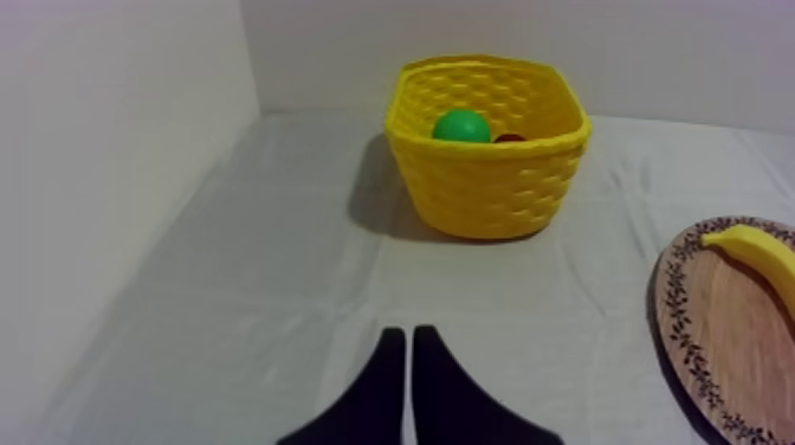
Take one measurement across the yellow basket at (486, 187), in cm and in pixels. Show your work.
True span ≈ 16.8 cm
Opposite edges: (392, 147), (585, 147)
Apparent span = 585 - 392 = 193 px
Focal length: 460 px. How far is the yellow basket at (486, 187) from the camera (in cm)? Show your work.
Depth = focal length × true span / apparent span = 460 × 16.8 / 193 = 40.0 cm
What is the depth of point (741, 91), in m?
0.551
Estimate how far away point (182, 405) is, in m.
0.313
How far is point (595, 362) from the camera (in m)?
0.303
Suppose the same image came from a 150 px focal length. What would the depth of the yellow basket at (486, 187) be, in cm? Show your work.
Depth = focal length × true span / apparent span = 150 × 16.8 / 193 = 13.1 cm
